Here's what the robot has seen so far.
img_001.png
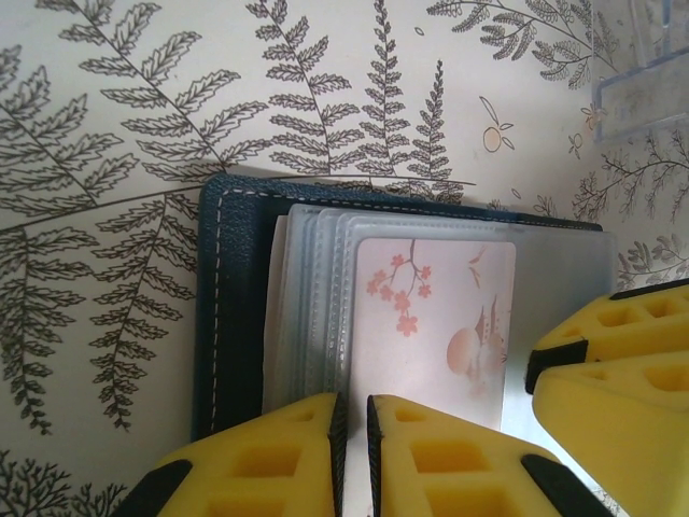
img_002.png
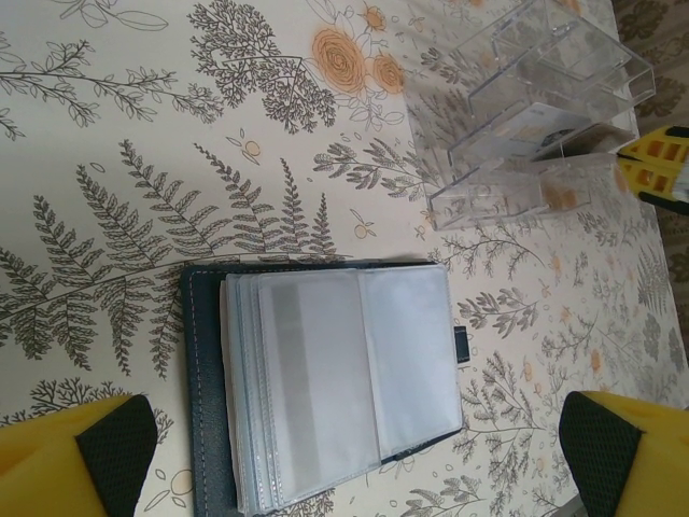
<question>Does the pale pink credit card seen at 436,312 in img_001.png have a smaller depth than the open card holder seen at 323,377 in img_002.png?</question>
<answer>Yes.</answer>
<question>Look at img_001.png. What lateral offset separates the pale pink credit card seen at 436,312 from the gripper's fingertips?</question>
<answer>Right 2.1 cm.</answer>
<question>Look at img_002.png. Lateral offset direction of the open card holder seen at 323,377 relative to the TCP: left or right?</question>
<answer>Left.</answer>
